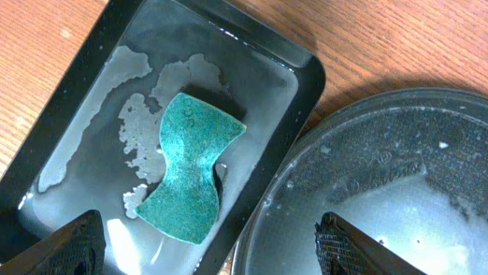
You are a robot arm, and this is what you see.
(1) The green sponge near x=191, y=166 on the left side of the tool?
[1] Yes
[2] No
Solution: 1
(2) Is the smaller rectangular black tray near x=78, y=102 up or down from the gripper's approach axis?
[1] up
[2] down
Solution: 2
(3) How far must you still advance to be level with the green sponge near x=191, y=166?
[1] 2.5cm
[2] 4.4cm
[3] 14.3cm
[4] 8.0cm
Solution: 3
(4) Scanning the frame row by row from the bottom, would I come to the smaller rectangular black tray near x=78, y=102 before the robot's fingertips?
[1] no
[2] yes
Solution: 1
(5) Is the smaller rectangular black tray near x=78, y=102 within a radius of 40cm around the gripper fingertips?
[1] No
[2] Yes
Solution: 2
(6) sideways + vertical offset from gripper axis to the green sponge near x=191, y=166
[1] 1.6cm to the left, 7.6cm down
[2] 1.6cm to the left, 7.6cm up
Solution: 1
